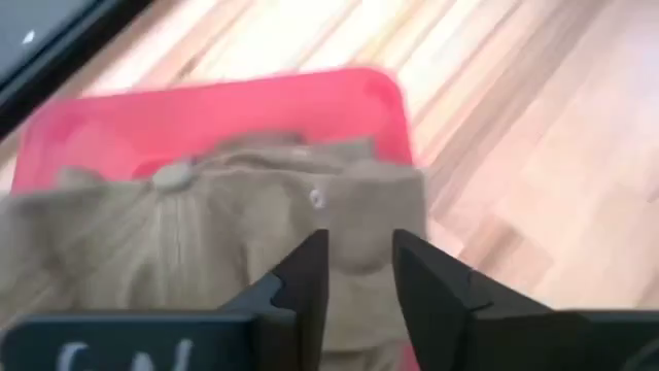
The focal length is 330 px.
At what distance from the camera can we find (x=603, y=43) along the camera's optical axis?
0.776ft

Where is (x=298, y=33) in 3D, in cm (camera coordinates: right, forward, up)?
(-2.6, 25.2, 11.8)

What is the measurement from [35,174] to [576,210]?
0.361m

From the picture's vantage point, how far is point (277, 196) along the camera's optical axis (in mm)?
160

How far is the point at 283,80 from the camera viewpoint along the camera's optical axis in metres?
0.241

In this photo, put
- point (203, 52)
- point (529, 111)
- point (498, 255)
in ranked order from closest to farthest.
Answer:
point (498, 255)
point (529, 111)
point (203, 52)

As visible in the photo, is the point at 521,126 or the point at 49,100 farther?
the point at 49,100

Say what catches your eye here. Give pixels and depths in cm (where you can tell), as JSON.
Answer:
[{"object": "red bin", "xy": [215, 103], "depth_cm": 23.9}, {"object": "tan hat", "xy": [206, 237]}]

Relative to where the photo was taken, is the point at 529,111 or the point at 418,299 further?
the point at 529,111

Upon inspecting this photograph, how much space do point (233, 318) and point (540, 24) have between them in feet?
0.976

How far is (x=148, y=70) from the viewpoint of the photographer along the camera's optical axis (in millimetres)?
250

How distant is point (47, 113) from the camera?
24.1 centimetres

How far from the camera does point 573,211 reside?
0.208 metres

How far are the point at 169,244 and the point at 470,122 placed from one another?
0.198 metres

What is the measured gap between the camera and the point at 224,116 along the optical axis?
0.236m

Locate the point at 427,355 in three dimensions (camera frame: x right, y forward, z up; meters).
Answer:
(0.023, 0.078, -0.039)

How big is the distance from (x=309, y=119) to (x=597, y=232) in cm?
19.7

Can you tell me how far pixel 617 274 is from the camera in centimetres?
19.7
